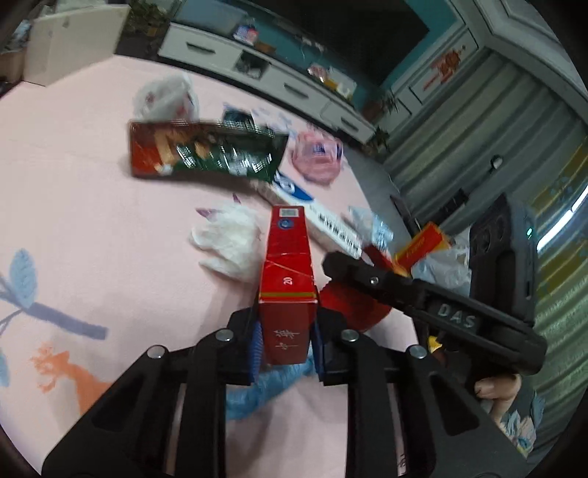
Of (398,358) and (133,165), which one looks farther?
(133,165)

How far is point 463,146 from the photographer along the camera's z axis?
1.68m

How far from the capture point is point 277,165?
0.22m

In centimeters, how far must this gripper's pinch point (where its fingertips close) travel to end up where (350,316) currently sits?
4.6

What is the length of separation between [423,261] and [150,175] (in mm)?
1232

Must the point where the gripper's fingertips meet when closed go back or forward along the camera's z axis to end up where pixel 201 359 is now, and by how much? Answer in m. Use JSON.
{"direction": "back", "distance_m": 0.066}

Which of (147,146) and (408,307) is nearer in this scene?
(408,307)

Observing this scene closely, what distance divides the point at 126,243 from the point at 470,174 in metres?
2.53

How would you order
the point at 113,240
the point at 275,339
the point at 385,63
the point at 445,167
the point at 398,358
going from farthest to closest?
the point at 445,167, the point at 385,63, the point at 113,240, the point at 275,339, the point at 398,358

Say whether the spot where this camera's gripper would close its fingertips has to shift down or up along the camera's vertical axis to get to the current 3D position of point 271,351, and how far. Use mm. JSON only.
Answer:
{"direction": "down", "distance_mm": 23}

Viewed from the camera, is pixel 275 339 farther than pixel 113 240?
No

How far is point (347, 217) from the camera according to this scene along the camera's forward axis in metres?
0.32

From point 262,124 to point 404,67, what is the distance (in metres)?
2.40

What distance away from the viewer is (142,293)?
0.415ft

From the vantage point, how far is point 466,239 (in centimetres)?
137.5

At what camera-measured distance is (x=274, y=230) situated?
5.30 inches

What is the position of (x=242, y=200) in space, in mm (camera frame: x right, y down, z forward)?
(-44, -39, 228)

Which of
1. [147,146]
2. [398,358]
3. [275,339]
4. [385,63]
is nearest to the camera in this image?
[398,358]

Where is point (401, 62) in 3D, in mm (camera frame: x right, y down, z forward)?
(1195, -1805, 1559)

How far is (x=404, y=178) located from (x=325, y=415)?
2.74 m

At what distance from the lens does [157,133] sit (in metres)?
0.16

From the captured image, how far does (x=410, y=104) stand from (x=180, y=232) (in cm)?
287.1

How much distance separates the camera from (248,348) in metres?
0.07

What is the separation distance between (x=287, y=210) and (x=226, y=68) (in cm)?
181.7

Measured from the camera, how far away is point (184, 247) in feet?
0.54

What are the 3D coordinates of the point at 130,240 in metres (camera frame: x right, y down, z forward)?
(-0.115, 0.002, 0.140)

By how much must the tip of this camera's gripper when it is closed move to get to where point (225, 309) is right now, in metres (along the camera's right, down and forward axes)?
(-0.043, 0.017, 0.026)
